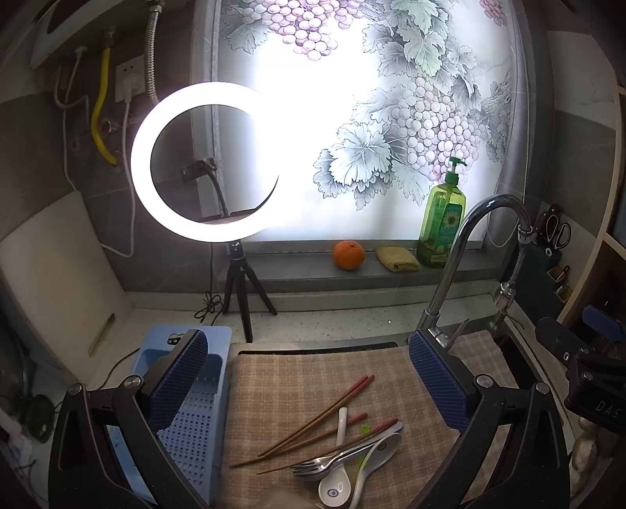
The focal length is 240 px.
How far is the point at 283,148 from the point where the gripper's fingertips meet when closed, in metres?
0.24

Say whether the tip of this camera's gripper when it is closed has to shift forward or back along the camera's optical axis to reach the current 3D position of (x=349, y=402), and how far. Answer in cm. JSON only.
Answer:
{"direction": "forward", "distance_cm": 19.6}

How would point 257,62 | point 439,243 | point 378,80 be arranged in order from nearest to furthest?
point 257,62, point 378,80, point 439,243

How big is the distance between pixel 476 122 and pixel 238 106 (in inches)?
22.11

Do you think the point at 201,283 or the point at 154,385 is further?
the point at 201,283

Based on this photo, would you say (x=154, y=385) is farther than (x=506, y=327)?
No

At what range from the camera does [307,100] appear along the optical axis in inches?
15.90

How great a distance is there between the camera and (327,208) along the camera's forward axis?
543 millimetres

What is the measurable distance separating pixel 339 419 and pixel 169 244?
0.46 metres

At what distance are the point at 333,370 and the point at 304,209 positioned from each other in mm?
347

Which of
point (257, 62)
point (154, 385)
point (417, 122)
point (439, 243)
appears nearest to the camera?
point (154, 385)

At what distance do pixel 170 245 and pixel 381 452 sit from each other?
541 millimetres

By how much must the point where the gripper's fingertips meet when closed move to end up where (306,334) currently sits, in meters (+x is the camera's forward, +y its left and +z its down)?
(0.368, 0.003, 0.124)

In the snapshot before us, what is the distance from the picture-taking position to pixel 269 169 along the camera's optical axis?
0.48 meters

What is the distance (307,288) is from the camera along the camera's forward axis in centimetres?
53.8

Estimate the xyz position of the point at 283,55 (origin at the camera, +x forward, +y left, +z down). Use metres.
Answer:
(0.344, 0.050, -0.405)

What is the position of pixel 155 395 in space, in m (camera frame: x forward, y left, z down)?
(0.062, 0.054, 0.047)

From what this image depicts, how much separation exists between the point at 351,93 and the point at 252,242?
1.347 ft

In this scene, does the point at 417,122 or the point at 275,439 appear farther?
the point at 417,122

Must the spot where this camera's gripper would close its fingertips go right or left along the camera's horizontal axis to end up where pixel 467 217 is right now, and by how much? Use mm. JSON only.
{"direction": "right", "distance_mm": 243}

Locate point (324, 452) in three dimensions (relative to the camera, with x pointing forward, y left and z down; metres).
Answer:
(0.243, -0.021, 0.255)

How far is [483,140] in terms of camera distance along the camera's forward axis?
1.457 ft

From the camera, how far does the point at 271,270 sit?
547 millimetres

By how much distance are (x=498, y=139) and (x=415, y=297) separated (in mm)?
504

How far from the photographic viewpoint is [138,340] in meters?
0.44

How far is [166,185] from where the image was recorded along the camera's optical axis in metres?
0.37

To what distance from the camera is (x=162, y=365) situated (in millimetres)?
77
